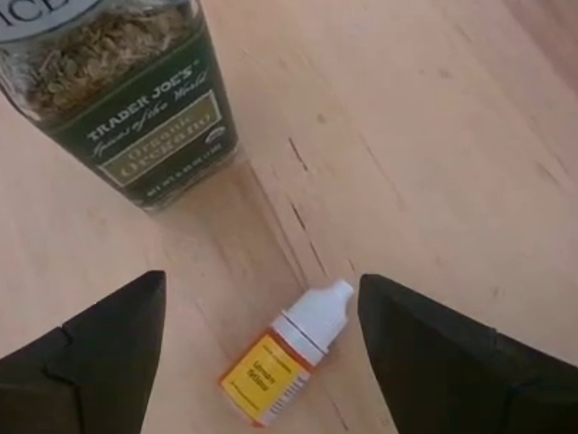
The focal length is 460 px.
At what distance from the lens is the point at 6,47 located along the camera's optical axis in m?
0.066

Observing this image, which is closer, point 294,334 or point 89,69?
point 89,69

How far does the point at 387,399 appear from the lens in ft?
0.311

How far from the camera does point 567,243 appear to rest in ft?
0.507

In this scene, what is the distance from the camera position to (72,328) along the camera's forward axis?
0.233ft

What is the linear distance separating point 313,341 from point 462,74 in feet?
0.350

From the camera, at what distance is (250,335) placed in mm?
148

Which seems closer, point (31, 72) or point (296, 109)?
point (31, 72)

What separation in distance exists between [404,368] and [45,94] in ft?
0.272

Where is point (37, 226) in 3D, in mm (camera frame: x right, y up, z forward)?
(-91, -4, 156)

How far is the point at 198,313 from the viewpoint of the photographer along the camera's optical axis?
0.149 metres

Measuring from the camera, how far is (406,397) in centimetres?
8.7

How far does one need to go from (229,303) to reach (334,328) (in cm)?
3.6

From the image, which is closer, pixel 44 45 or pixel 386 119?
pixel 44 45

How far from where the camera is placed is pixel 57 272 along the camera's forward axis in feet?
0.500

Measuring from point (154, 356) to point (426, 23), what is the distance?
149 mm

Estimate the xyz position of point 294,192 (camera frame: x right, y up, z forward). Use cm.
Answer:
(0.1, 0.8, 15.9)
